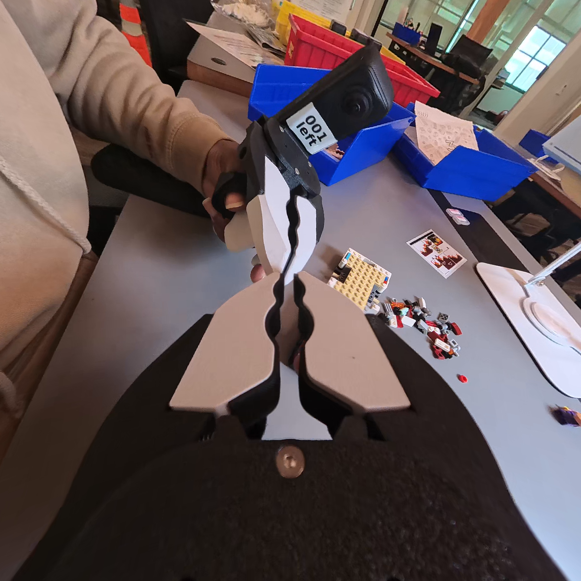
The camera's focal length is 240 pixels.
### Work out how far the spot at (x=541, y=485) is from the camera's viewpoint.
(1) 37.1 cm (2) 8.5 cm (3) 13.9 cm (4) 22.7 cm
4

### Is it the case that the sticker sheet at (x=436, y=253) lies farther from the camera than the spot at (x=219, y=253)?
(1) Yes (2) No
1

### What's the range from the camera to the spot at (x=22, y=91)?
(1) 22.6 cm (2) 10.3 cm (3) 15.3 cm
3

